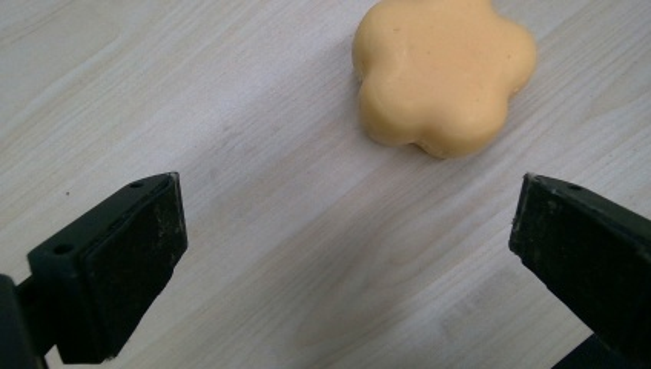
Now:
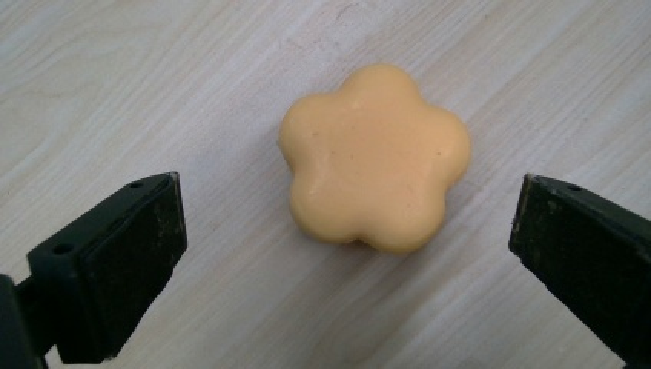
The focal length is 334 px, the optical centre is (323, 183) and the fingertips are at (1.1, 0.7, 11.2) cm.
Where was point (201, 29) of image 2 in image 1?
out of view
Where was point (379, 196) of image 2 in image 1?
[451, 90]
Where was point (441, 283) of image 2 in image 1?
[485, 200]
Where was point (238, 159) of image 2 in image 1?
[303, 69]
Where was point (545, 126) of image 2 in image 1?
[596, 65]
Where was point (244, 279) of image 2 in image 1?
[300, 179]
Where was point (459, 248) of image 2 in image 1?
[505, 169]
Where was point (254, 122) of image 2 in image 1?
[320, 37]
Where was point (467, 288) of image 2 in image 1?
[509, 205]
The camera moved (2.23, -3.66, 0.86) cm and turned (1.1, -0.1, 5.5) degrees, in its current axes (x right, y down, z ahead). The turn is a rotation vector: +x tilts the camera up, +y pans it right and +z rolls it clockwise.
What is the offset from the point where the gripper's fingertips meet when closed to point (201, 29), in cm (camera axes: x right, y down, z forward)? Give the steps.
In image 1: out of view, so can't triangulate
Estimated depth ≈ 14.8 cm
Right of the camera = (x − centre x) × depth ÷ focal length = (201 − 323) × 14.8 ÷ 334 = -5.4 cm
Down from the camera = (y − centre y) × depth ÷ focal length = (29 − 183) × 14.8 ÷ 334 = -6.8 cm
Offset = (right, down, depth) − fingertips = (-5.4, -6.8, 14.8) − (1.1, 0.7, 11.2) = (-6.5, -7.5, 3.6) cm
If I closed now, would that point be between the fingertips? no
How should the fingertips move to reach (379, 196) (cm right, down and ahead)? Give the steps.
In image 1: (451, 90)
Lens distortion: small
Corrected for the turn = (451, 90) rotated by (-1.1, 0.1, -5.5) degrees = (442, 85)
Parallax in y = 85 − 196 = -111 px
Pixels from centre = 85 − 183 = -98 px
Depth = (focal length × move down − pixels from centre × move ahead) ÷ parallax = (334 × (-3.66) − (-98) × 0.86) ÷ (-111) = (-1222.44 − (-84.28)) ÷ (-111) = -1138.16 ÷ (-111) = 10.3 cm
Right of the camera = (x − centre x) × depth ÷ focal length = (379 − 323) × 10.3 ÷ 334 = 1.7 cm
Down from the camera = (y − centre y) × depth ÷ focal length = (196 − 183) × 10.3 ÷ 334 = 0.4 cm
Offset = (right, down, depth) − fingertips = (1.7, 0.4, 10.3) − (1.1, 0.7, 11.2) = (0.6, -0.3, -0.9) cm
If I closed now, would that point be between the fingertips? yes
